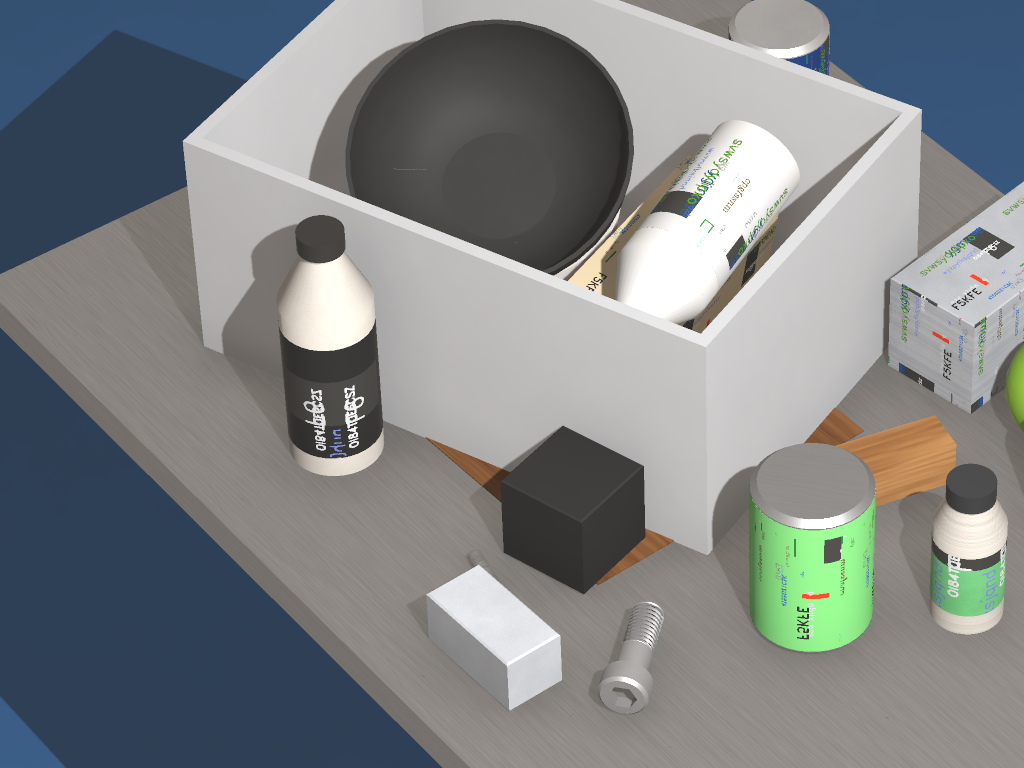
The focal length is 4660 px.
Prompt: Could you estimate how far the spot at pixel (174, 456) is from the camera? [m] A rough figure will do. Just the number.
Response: 2.9

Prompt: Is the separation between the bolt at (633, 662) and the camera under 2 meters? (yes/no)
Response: No

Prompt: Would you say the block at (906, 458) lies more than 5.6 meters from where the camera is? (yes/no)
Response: No

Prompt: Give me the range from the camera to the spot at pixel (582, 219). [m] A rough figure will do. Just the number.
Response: 3.0

